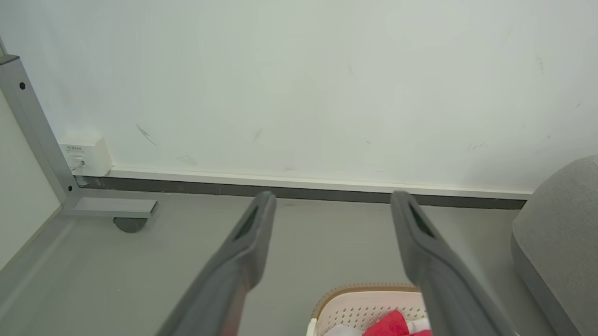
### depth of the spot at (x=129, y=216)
66.6 cm, roughly.

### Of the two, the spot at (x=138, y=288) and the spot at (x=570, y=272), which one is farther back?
The spot at (x=138, y=288) is deeper.

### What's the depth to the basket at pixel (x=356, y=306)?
I'd say 45.3 cm.

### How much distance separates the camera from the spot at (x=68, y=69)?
It's 65.6 cm away.

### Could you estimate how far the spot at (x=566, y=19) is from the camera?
About 54.5 cm.

